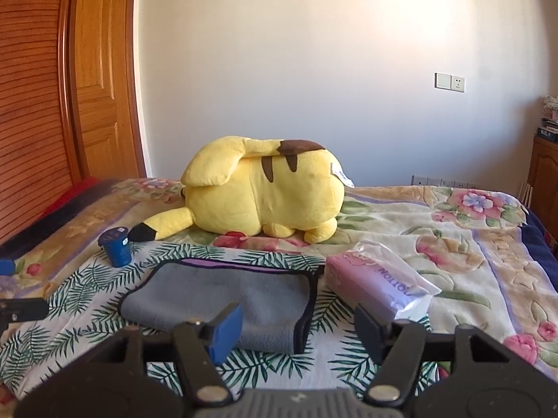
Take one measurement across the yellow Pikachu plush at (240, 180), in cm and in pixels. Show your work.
Actual size ≈ 22.0 cm
Opposite edges: (240, 232), (241, 137)
Apparent size = √((241 - 240)² + (232 - 137)²) = 95 px
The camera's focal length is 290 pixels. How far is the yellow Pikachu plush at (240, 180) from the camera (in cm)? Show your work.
Depth = focal length · actual size / apparent size = 290 · 22.0 / 95 = 67.2 cm
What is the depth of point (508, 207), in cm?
72.6
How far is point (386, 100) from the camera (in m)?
1.376
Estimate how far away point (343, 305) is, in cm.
43.8
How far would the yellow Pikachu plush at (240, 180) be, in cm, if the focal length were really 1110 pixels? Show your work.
Depth = focal length · actual size / apparent size = 1110 · 22.0 / 95 = 257.1 cm
